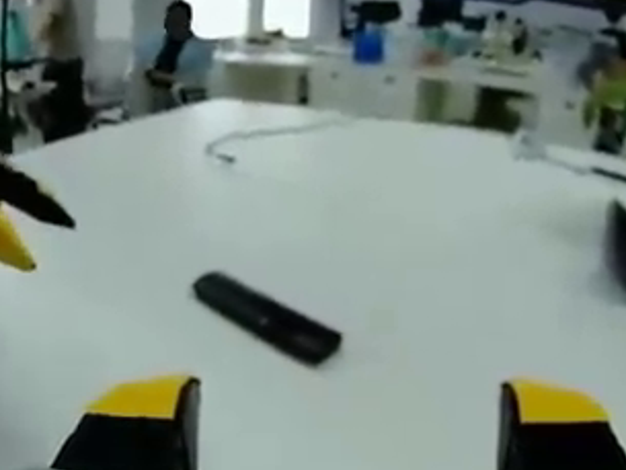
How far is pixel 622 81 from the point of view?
0.451 meters

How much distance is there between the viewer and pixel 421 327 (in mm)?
362

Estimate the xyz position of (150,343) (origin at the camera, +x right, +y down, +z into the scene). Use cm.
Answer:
(-13.2, 9.2, 33.3)

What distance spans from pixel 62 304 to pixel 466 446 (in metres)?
0.359

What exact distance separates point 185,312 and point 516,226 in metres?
0.424

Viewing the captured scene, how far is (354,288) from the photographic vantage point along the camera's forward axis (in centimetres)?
41.6

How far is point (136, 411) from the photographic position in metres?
0.093

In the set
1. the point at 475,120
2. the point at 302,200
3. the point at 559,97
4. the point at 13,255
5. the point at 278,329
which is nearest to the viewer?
the point at 13,255

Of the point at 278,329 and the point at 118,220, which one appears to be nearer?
the point at 278,329

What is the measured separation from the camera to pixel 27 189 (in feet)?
0.972

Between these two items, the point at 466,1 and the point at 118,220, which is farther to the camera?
the point at 466,1

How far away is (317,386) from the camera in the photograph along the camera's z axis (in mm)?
302

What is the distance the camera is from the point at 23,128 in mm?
1865

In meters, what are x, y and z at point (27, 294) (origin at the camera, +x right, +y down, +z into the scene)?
(-0.287, 0.070, 0.369)

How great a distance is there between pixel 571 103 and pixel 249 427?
2569mm

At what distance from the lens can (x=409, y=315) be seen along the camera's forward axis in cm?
37.8

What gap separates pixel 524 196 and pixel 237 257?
46.4cm

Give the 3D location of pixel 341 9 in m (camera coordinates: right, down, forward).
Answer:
(0.312, -2.634, 4.602)

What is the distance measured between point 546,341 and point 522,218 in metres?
0.277

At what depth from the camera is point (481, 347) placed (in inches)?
13.09

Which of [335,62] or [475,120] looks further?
[475,120]

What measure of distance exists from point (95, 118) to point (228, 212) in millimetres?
2516

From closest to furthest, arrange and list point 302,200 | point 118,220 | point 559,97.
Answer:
point 118,220, point 302,200, point 559,97
